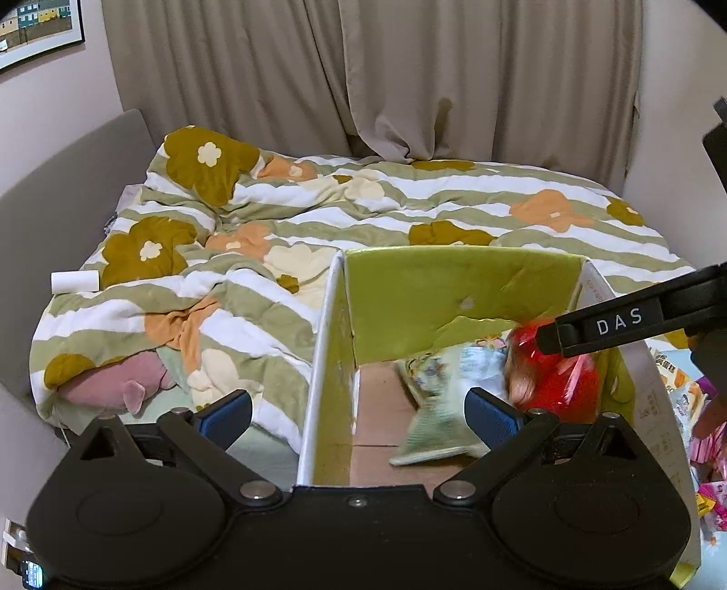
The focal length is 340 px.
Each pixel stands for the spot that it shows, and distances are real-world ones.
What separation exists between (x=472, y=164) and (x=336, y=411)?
115.4 cm

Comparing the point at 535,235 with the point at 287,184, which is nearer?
the point at 535,235

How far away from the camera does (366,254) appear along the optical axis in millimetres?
282

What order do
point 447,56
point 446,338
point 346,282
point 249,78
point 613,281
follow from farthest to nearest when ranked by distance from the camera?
1. point 249,78
2. point 447,56
3. point 613,281
4. point 446,338
5. point 346,282

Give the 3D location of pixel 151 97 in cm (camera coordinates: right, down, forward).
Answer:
(-85.3, -90.0, 98.7)

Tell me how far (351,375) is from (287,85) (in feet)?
3.950

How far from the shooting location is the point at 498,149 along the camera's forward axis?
1214 mm

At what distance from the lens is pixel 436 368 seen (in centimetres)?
25.7

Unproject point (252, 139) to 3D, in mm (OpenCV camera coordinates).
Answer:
(-435, -731, 1220)

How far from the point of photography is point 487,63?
0.908 m

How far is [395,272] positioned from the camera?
11.54 inches

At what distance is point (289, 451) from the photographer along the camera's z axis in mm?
515

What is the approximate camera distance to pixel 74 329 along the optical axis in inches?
19.78

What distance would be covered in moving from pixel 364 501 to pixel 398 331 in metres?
0.273

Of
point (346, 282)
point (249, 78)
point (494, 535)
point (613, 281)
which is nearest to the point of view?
point (494, 535)

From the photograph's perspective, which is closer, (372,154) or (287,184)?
(287,184)

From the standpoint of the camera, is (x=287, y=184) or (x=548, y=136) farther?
(x=548, y=136)

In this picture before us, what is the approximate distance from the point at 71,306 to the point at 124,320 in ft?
0.577

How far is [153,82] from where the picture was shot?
940 millimetres

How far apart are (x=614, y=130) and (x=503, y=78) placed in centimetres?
55.2

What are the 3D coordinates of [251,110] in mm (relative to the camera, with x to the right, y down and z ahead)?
(-422, -814, 1120)

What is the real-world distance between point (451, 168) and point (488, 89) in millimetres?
383

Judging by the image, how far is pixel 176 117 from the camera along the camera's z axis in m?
1.079
